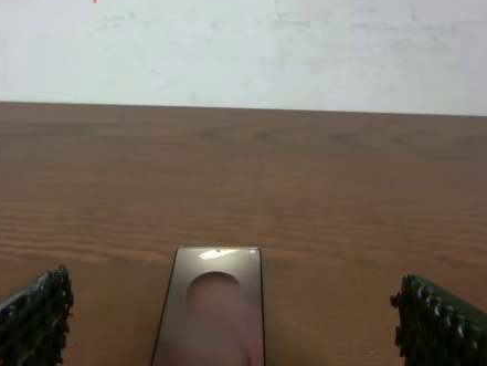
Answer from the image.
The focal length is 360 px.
how far is the phone at <211, 326> off the gripper centerline, left or right in millimeters? Reply in plain English.
Answer:
Estimate: 23 mm left.
Distance from the jaw tips to the phone at <211, 326> along the approach axis in millimeters? Reply in plain English.
Answer:
I'd say 119 mm.
